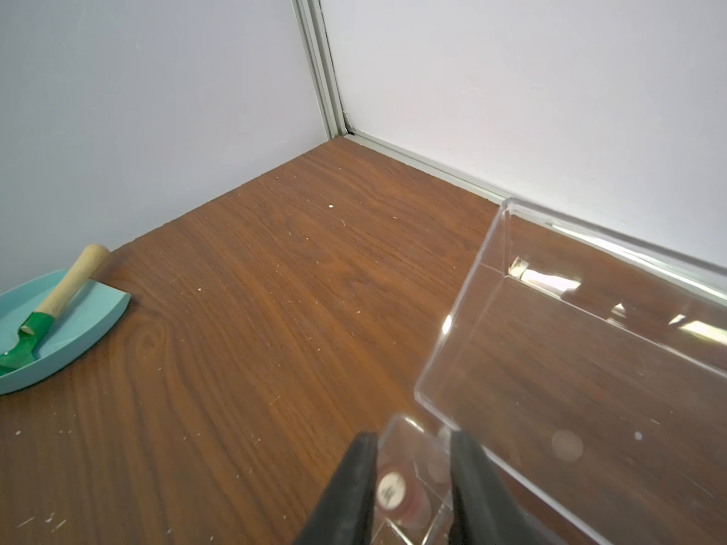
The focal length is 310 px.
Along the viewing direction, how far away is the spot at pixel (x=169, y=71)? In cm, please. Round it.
43 centimeters or so.

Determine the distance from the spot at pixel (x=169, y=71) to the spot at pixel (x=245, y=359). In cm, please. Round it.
They're about 37 centimeters apart.

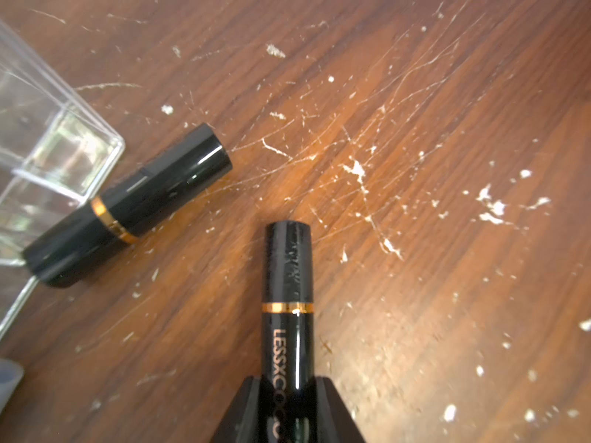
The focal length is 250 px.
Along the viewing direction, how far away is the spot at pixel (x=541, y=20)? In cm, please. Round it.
16 centimeters or so.

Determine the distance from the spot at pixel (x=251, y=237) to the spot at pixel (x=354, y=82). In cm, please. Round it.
They're about 9 centimeters apart.

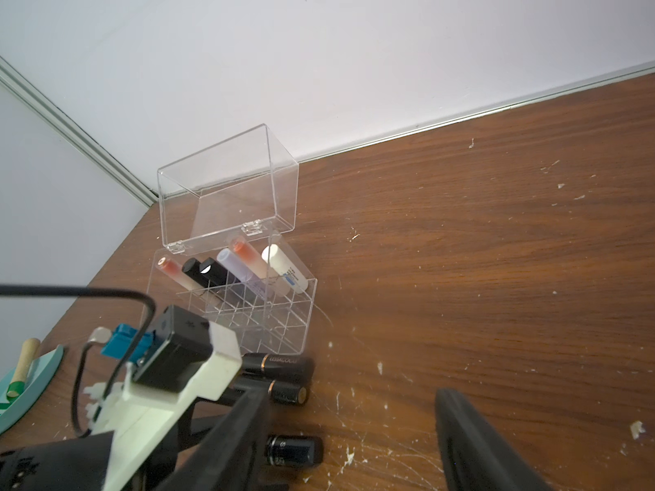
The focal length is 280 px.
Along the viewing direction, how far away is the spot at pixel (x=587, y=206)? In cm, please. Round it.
26 centimeters or so.

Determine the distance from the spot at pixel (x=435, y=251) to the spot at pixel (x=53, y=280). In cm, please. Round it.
They're about 81 centimeters apart.

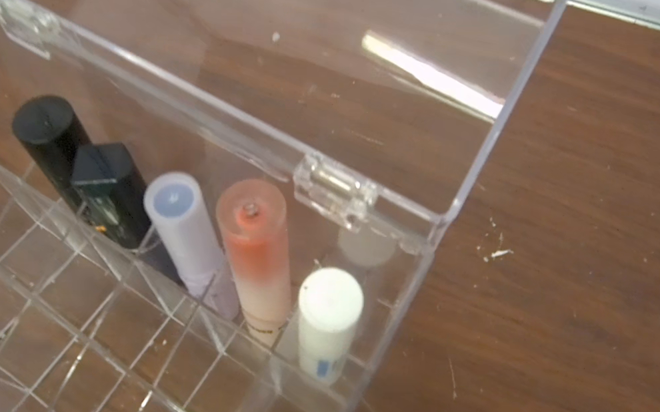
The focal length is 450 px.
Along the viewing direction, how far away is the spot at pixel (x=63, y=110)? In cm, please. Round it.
15 centimeters or so.

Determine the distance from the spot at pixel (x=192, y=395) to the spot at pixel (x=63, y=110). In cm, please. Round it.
They're about 12 centimeters apart.

